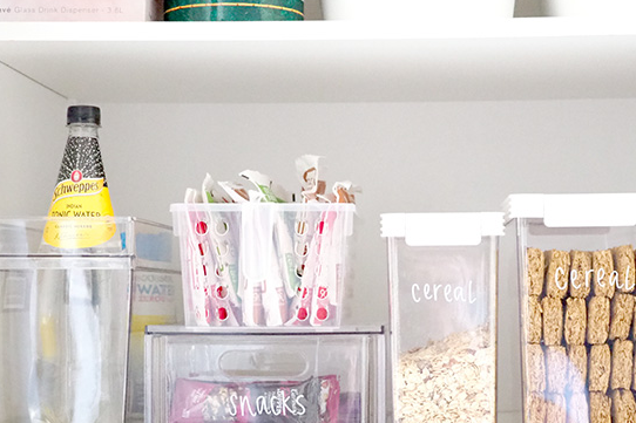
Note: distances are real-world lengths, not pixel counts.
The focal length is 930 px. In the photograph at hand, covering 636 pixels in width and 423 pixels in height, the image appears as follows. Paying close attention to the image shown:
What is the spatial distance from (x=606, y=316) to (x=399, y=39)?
1.22ft

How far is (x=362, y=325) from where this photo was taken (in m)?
1.03

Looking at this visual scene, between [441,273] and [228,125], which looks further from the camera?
[228,125]

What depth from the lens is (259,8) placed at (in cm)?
105

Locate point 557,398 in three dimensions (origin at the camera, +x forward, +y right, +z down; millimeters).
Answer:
(983, 257, 201)

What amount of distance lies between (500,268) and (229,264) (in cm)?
30

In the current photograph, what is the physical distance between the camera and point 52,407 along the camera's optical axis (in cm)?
104

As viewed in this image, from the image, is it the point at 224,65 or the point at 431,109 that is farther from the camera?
the point at 431,109

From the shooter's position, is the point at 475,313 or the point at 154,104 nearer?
the point at 475,313

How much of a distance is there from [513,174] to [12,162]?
26.8 inches

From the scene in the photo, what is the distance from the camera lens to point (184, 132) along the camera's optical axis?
1.38m

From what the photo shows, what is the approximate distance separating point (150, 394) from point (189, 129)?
473 mm

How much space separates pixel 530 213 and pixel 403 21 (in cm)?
25

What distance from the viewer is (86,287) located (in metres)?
1.04

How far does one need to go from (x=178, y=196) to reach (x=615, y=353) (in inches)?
26.3

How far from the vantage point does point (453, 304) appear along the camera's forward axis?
3.28 feet

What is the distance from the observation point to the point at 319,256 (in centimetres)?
103

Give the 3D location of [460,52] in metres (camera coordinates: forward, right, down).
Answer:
(1.07, 0.16, -0.18)

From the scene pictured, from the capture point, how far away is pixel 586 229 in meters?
0.99

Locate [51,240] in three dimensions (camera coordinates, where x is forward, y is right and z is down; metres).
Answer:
(1.04, -0.29, 0.03)

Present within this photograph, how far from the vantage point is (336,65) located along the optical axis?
113 cm
